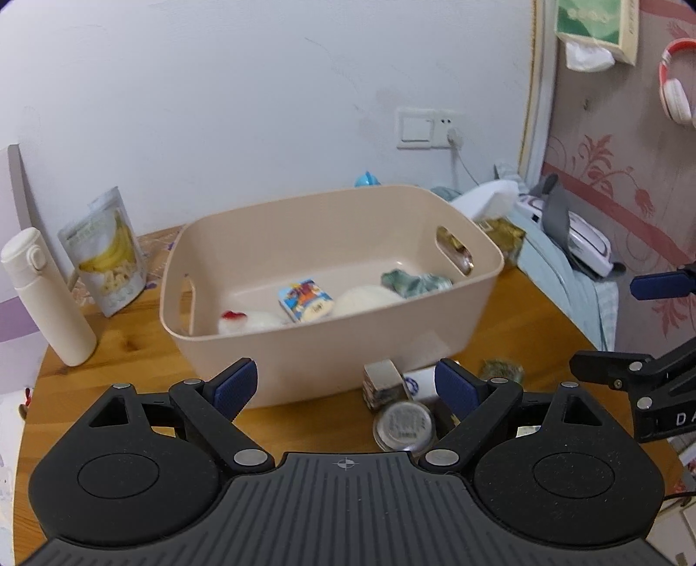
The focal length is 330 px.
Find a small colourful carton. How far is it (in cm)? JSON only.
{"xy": [305, 301], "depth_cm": 36.0}
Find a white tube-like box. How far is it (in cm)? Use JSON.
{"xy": [420, 383], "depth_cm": 28.4}
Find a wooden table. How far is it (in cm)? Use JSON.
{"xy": [109, 348], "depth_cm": 32.9}
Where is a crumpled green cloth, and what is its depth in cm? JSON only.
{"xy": [413, 281], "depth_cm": 34.4}
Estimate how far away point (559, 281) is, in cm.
44.7
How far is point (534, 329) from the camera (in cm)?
34.8
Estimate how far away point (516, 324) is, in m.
0.357
